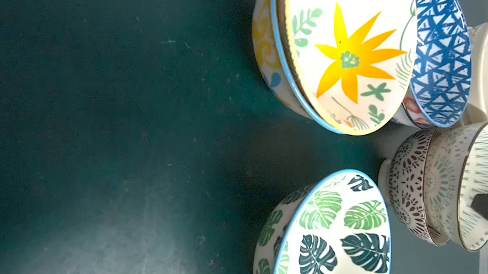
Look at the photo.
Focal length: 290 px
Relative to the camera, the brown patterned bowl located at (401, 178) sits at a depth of 264 mm.
